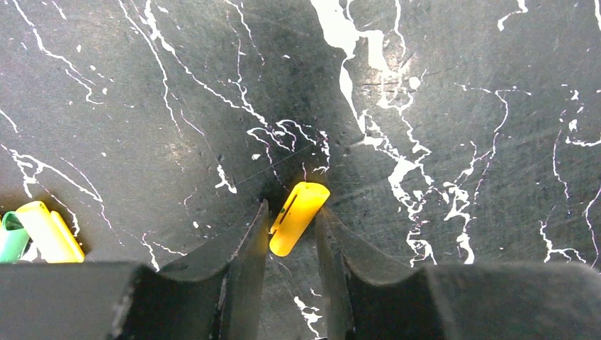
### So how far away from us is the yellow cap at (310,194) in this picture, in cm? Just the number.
13.9

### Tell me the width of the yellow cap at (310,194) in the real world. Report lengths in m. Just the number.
0.014

